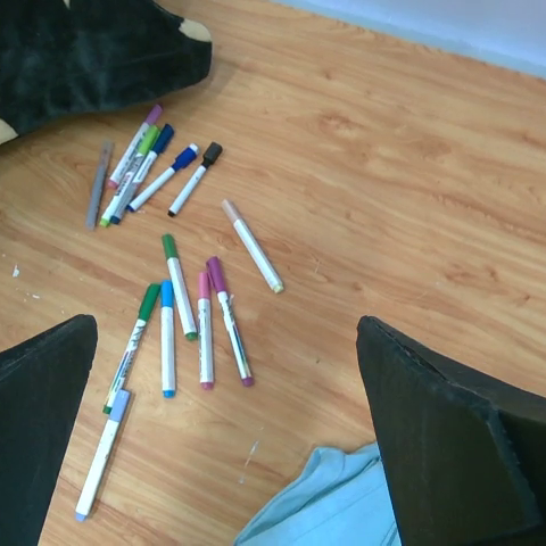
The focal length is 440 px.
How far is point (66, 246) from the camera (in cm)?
51.4
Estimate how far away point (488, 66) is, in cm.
54.1
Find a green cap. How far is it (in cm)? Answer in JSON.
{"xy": [151, 292], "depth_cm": 47.7}
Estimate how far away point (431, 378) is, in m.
0.093
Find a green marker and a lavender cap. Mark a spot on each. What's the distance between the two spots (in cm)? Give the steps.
Green marker: pixel (170, 245), depth: about 49.4 cm
Lavender cap: pixel (213, 264), depth: about 47.9 cm
Gap across the image: about 5.4 cm
Depth gap = 49.4 - 47.9 = 1.5 cm
Straight-line distance = sqrt(gap across the image^2 + depth gap^2) = sqrt(5.4^2 + 1.5^2) = 5.6 cm
